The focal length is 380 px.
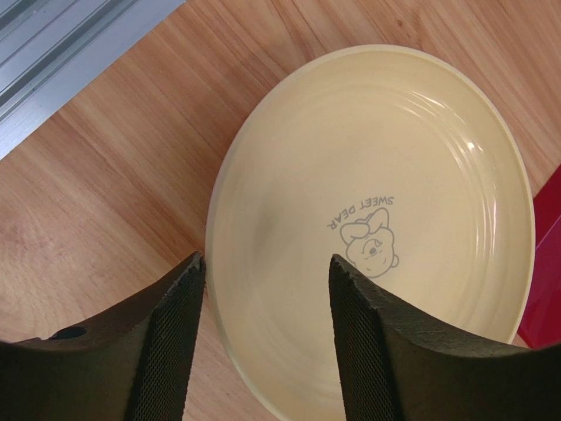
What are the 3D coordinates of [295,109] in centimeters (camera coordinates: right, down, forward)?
(0.7, -4.9, 18.3)

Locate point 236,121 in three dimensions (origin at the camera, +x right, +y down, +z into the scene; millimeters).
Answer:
(-23, -46, 199)

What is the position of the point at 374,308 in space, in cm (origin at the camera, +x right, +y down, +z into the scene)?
(2.2, 2.3, 9.1)

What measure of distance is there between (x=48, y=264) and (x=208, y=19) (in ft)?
0.471

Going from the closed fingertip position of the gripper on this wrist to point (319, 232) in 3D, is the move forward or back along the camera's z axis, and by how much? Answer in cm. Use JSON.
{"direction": "forward", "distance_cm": 5.6}

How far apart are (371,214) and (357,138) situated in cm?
4.3

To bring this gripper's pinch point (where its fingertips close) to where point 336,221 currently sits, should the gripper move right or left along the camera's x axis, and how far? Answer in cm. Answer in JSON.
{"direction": "right", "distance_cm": 3.6}

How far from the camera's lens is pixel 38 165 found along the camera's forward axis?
16.9 cm

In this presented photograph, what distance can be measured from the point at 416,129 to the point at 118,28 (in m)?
0.168

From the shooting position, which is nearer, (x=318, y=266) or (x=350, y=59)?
(x=350, y=59)

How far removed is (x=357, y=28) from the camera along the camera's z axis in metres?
0.220

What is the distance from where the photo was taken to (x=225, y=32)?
196mm

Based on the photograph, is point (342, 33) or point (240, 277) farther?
point (342, 33)

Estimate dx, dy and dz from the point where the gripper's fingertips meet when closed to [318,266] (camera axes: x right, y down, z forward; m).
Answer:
(0.026, 0.010, 0.057)

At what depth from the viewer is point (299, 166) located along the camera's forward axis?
195mm

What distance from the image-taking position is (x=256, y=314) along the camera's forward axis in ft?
0.617

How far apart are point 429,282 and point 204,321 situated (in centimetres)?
13.4

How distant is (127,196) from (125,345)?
5.12 inches

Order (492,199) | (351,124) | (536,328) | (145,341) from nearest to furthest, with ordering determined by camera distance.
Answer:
(145,341) → (351,124) → (492,199) → (536,328)

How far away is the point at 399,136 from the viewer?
0.699 ft

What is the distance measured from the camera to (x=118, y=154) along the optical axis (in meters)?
0.181

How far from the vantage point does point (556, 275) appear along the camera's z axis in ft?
0.910

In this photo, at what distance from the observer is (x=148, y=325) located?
0.259 feet

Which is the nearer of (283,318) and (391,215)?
(283,318)

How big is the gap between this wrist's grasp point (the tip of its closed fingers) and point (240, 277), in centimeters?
3.8

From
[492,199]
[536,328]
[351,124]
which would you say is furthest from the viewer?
[536,328]
